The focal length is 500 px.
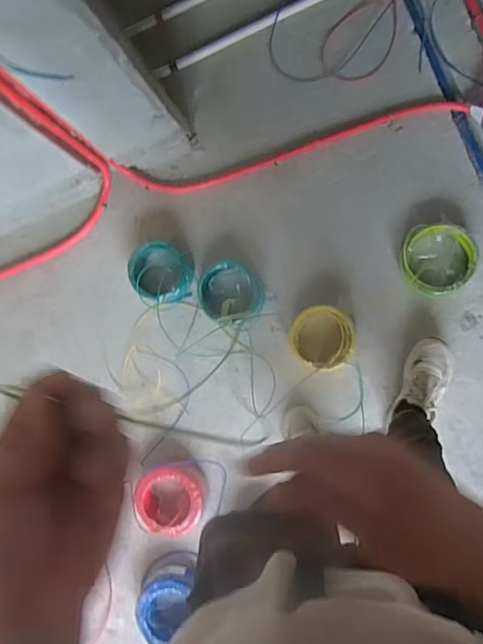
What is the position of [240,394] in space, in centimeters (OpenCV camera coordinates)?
(-0.4, 20.5, 141.0)

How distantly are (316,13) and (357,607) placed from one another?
57.61 inches

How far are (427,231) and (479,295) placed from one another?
221mm

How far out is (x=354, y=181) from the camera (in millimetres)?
1367

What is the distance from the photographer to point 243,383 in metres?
1.404

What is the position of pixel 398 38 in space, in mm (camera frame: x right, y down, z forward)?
(433, -779, 1375)

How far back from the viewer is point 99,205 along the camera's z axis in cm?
148.0

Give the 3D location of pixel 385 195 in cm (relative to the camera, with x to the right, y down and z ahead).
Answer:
(39.2, -34.4, 136.1)

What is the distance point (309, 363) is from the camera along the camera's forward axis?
4.263ft

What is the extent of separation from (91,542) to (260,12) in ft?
5.282

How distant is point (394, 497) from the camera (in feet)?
0.936

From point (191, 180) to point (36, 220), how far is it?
478mm

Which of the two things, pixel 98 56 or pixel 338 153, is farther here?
pixel 338 153

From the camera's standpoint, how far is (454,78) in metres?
1.346

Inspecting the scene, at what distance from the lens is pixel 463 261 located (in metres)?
1.277

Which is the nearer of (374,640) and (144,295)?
(374,640)

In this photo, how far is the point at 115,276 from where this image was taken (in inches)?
59.01

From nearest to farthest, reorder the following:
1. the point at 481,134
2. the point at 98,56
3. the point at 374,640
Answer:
the point at 374,640
the point at 98,56
the point at 481,134

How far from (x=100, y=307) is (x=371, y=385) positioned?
32.28 inches

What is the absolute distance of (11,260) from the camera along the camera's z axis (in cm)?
159.3

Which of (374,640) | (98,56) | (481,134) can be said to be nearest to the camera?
(374,640)

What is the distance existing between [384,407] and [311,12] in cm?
109.1
